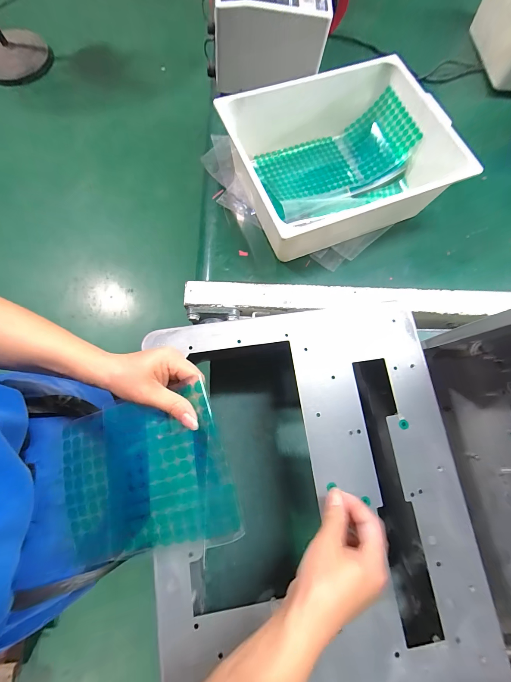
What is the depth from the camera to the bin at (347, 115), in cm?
49.9
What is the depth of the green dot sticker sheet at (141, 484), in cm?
25.9
